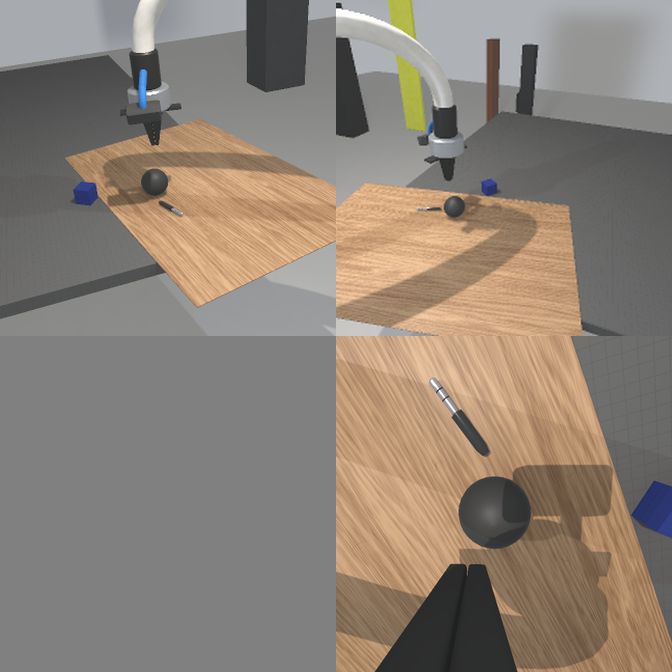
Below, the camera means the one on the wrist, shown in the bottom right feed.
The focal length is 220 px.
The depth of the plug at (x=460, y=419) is 0.170 metres.
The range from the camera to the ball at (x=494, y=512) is 0.147 metres.
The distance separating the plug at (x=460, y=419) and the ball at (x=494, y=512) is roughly 0.080 metres.
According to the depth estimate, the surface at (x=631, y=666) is 0.272 metres from the camera.
